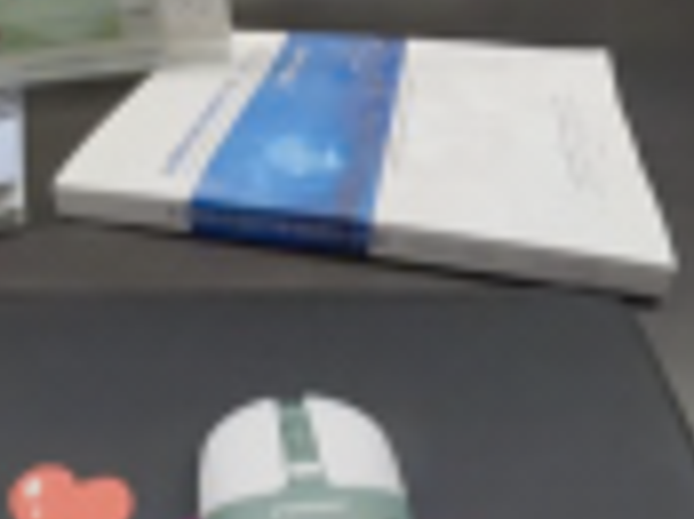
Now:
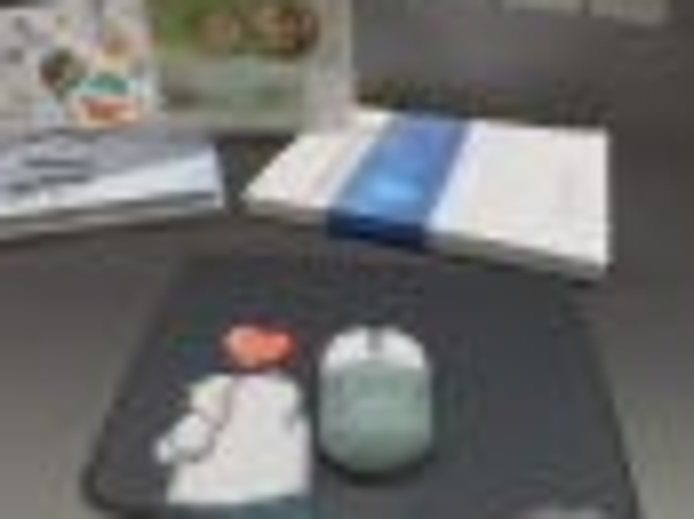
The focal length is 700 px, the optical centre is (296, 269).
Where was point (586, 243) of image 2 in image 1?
[633, 234]
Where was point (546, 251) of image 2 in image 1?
[574, 252]
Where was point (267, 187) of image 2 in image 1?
[92, 168]
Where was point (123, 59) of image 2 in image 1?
out of view
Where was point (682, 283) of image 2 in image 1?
out of view
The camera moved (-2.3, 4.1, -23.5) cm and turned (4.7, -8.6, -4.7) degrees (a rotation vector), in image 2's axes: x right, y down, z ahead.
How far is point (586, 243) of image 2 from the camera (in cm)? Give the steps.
In image 1: (633, 234)
Lens distortion: too large to triangulate
Estimated depth ≈ 51.0 cm
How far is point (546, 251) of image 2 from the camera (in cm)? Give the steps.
In image 1: (574, 252)
Lens distortion: too large to triangulate
Estimated depth ≈ 50.6 cm
